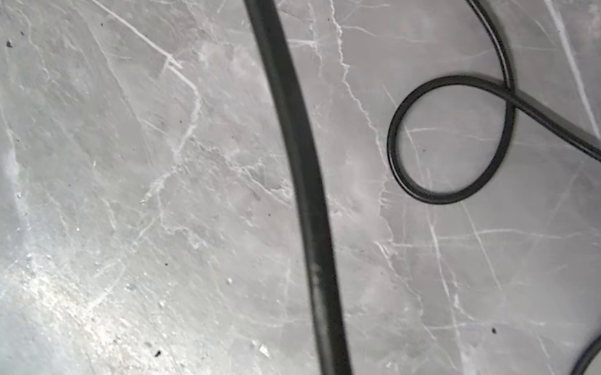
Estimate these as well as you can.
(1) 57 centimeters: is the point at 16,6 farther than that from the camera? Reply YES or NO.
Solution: NO
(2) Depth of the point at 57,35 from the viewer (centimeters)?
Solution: approx. 26.5 centimeters
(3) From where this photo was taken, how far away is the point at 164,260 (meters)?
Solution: approx. 0.252 meters
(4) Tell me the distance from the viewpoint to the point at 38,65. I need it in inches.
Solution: approx. 10.4 inches
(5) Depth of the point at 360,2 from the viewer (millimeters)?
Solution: approx. 246 millimeters
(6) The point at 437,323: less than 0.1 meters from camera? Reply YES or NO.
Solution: NO
